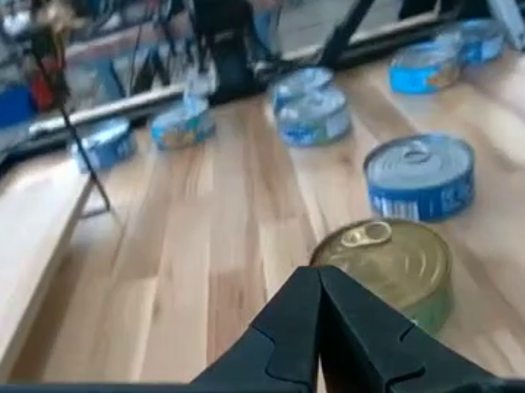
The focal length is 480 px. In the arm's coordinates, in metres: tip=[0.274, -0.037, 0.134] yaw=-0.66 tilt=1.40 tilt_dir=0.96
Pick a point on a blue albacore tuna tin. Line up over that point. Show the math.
Blue albacore tuna tin: at (418, 167)
Going straight down, the gripper lands: below the picture
Error right in the picture ≈ 0.072 m
Error up in the picture ≈ 0.248 m
Picture right, in the arm's axes = (cos(yaw), sin(yaw)) = (cos(-0.66), sin(-0.66)) = (0.790, -0.613)
Picture up, in the arm's axes = (-sin(yaw), cos(yaw)) = (0.613, 0.790)
Move = error right × picture right + error up × picture up = 0.072 × (0.790, -0.613) + 0.248 × (0.613, 0.790) = (0.209, 0.152) m
Target = tip + move = (0.274, -0.037) + (0.209, 0.152) = (0.483, 0.115) m
Distance to move = √(0.209² + 0.152²) = 0.258 m
Lined up before moving (within 0.02 m)? 0.258 ≥ 0.02, so no
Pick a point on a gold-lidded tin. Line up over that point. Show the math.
Gold-lidded tin: at (386, 252)
Going straight down, the gripper lands: below the picture
Error right in the picture ≈ 0.029 m
Error up in the picture ≈ 0.147 m
Picture right, in the arm's axes = (cos(yaw), sin(yaw)) = (cos(-0.66), sin(-0.66)) = (0.790, -0.613)
Picture up, in the arm's axes = (-sin(yaw), cos(yaw)) = (0.613, 0.790)
Move = error right × picture right + error up × picture up = 0.029 × (0.790, -0.613) + 0.147 × (0.613, 0.790) = (0.113, 0.098) m
Target = tip + move = (0.274, -0.037) + (0.113, 0.098) = (0.387, 0.061) m
Distance to move = √(0.113² + 0.098²) = 0.150 m
Lined up before moving (within 0.02 m)? 0.150 ≥ 0.02, so no
